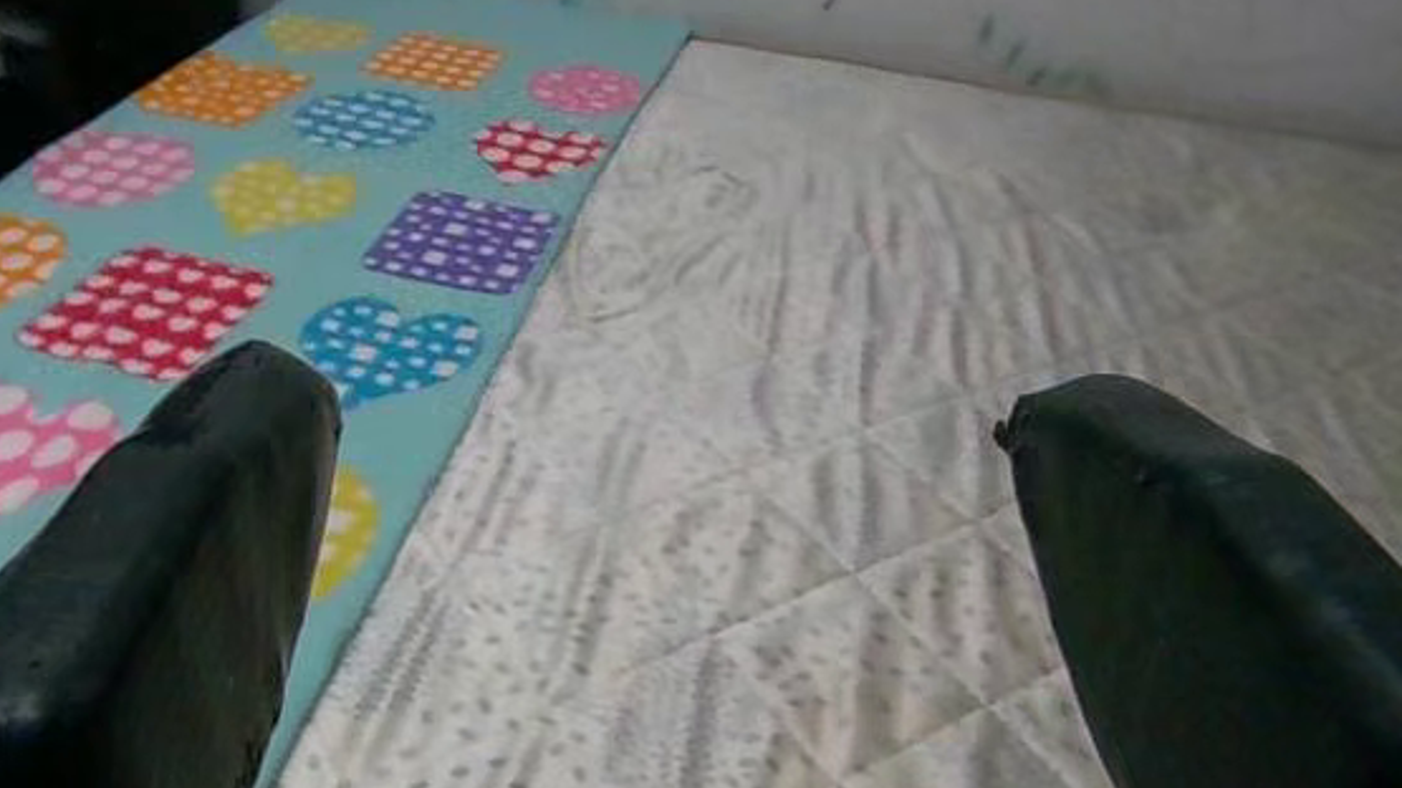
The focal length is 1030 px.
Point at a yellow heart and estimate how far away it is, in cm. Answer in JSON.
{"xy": [266, 195], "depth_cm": 89.4}
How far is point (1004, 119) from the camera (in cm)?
116.9
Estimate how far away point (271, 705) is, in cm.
8.6
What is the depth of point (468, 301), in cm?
79.1
